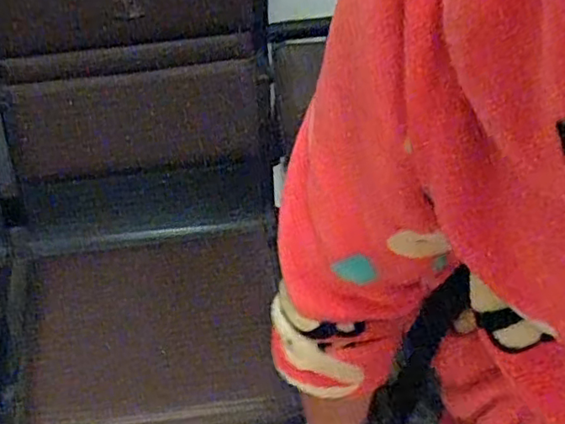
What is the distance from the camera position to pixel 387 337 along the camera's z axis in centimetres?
45.7

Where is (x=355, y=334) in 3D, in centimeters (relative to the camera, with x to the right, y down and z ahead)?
(5.2, 9.1, 44.4)

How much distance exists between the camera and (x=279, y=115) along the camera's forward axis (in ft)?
4.380

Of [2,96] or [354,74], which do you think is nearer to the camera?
[354,74]

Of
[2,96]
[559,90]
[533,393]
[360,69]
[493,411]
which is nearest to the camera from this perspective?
[559,90]

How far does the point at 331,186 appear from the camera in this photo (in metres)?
0.339

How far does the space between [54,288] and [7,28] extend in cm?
53.3

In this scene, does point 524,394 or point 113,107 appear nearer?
point 524,394

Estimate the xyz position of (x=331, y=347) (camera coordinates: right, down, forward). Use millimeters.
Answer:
(35, 101, 447)

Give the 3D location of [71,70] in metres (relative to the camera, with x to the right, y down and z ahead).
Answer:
(-0.421, -0.282, 1.161)

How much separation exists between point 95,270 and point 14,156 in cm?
32.5

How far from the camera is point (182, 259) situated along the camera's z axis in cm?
133.2

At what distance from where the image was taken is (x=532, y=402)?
413 millimetres

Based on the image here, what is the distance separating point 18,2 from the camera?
107.5 centimetres

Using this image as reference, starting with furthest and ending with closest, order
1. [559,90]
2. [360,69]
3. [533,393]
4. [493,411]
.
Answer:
1. [493,411]
2. [533,393]
3. [360,69]
4. [559,90]

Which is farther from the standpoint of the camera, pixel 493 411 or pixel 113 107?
pixel 113 107

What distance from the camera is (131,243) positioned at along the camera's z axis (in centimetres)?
129.2

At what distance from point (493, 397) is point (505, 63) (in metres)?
0.314

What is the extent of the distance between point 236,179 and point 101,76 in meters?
0.391

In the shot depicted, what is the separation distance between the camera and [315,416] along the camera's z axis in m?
0.495

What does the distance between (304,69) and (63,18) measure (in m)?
0.499

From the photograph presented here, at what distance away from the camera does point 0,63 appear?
3.736 feet

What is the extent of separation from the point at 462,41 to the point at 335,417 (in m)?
0.365
